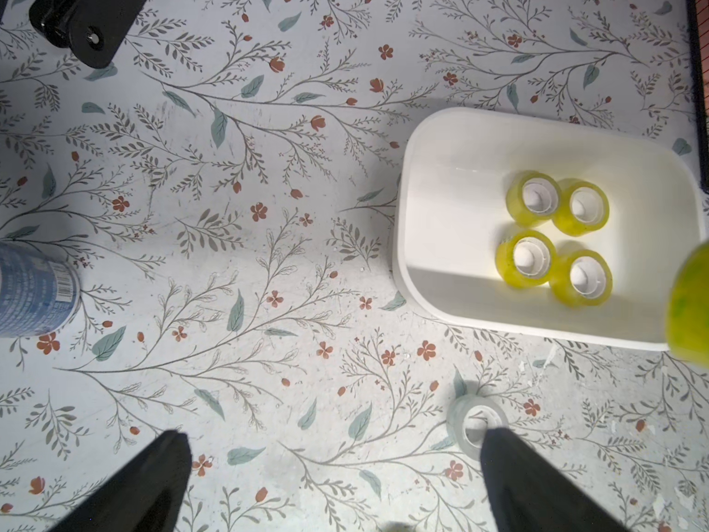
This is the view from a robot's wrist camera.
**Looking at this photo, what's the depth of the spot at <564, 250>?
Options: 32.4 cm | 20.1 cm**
32.4 cm

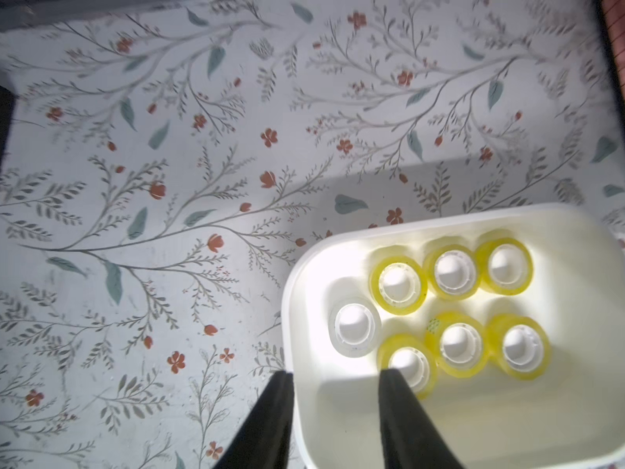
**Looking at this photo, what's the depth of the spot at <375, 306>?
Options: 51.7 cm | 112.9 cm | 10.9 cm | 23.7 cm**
23.7 cm

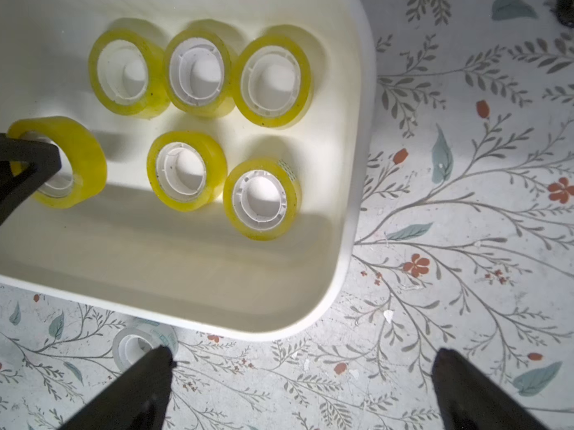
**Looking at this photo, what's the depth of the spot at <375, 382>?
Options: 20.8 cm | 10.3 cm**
20.8 cm

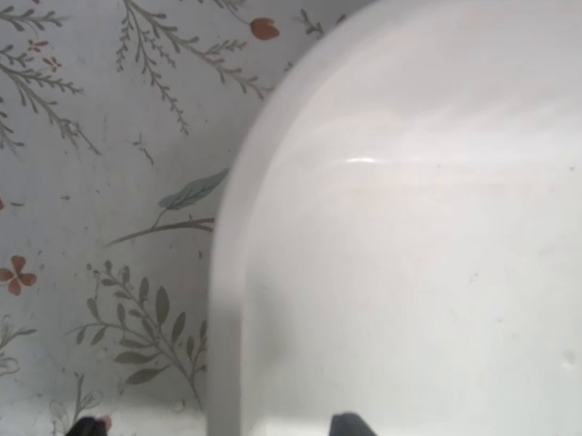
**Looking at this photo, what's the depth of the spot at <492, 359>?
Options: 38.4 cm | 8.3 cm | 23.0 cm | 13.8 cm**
13.8 cm

